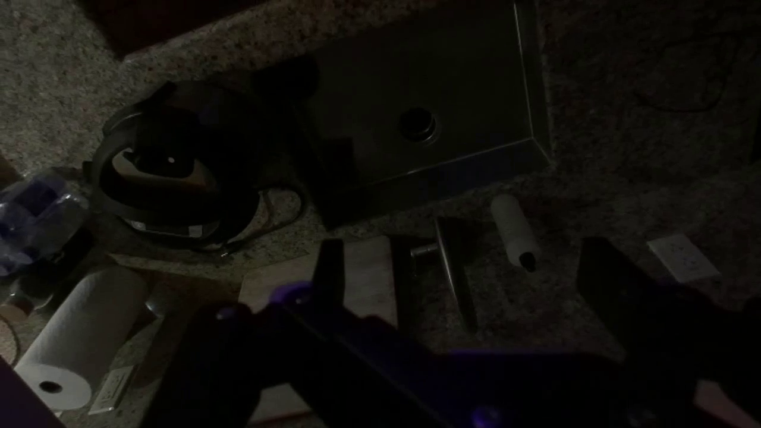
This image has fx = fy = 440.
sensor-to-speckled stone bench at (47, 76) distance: 79.7cm
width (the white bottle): 6.5cm
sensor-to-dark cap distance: 84.7cm
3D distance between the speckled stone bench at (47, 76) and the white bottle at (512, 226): 93.1cm
